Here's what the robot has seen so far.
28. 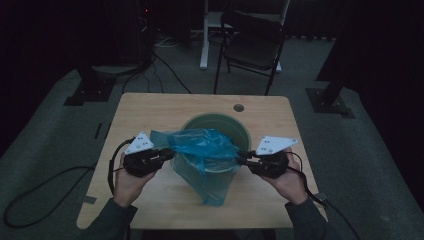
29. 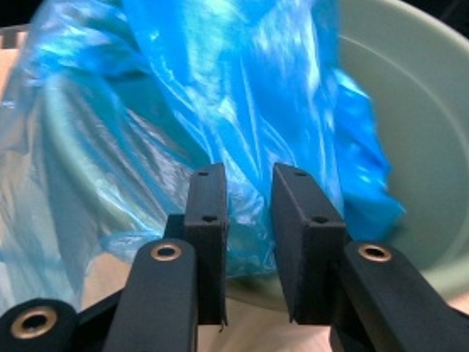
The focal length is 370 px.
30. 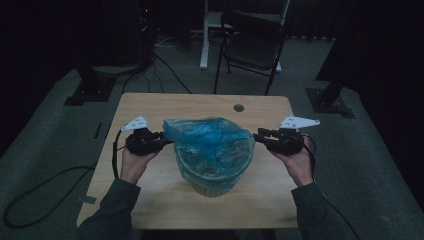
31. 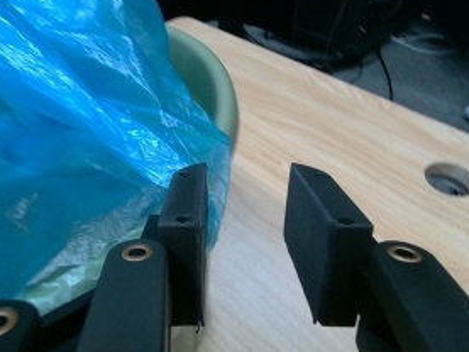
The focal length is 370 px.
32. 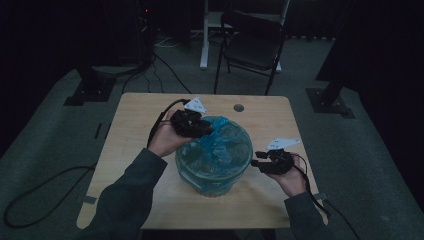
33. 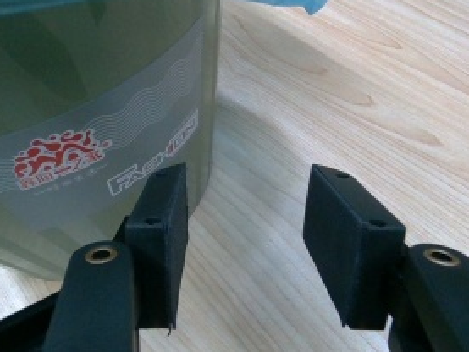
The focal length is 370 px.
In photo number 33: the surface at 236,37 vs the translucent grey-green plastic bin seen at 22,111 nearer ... the translucent grey-green plastic bin seen at 22,111
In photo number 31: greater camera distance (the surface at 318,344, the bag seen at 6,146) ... the surface at 318,344
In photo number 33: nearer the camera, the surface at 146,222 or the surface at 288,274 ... the surface at 146,222
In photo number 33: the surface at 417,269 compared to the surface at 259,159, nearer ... the surface at 417,269
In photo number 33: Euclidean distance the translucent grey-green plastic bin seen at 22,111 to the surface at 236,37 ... 233mm
